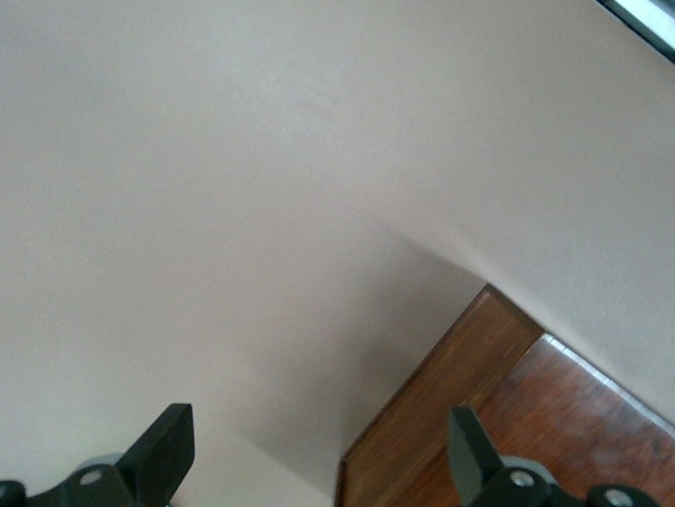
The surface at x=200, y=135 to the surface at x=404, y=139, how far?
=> 278 millimetres
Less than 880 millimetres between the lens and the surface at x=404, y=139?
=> yes
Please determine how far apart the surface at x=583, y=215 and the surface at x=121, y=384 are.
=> 710 millimetres
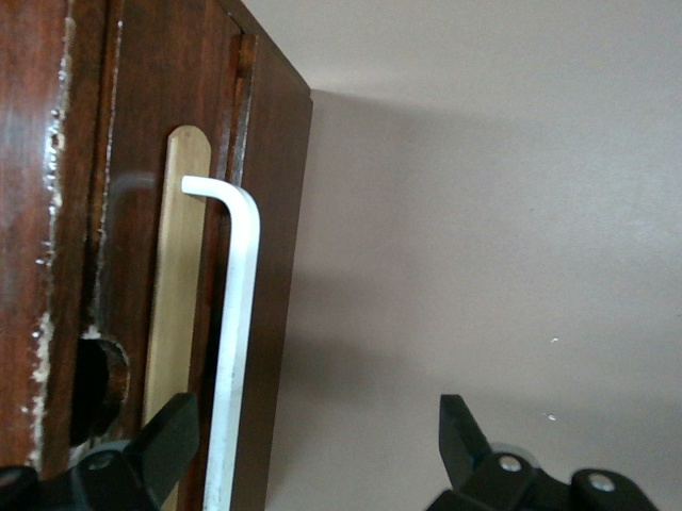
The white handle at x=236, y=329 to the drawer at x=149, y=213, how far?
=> 57 millimetres
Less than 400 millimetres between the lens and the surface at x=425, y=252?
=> yes
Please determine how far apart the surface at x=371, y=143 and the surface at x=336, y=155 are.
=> 28 millimetres
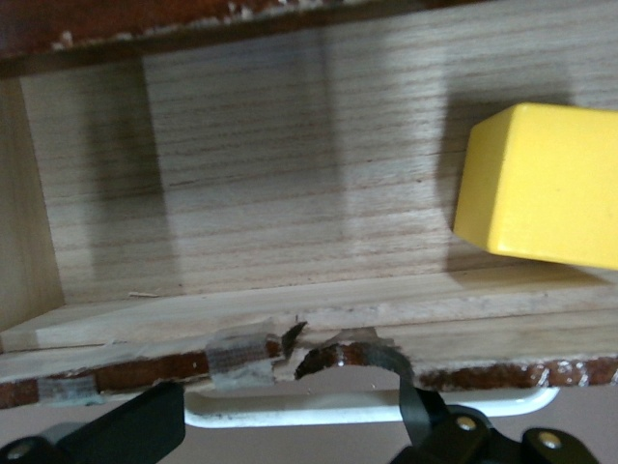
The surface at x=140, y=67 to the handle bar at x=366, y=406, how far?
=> 208 millimetres
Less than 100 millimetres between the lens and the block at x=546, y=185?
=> no
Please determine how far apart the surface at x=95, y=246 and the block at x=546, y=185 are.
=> 203 millimetres
